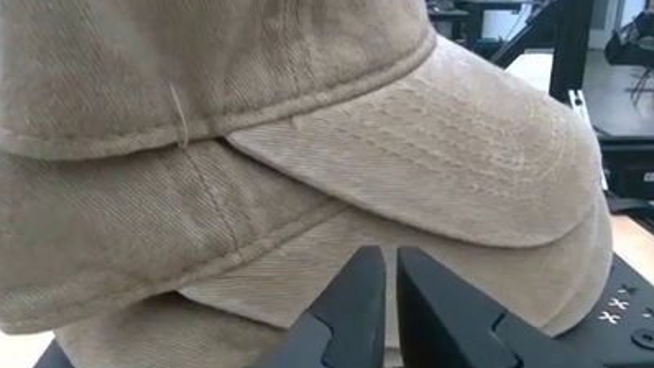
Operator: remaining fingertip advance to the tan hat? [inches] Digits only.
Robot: 0.6
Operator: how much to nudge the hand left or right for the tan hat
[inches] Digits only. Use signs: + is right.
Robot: -1.3
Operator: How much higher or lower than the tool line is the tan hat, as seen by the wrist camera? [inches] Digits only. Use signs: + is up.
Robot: +1.1
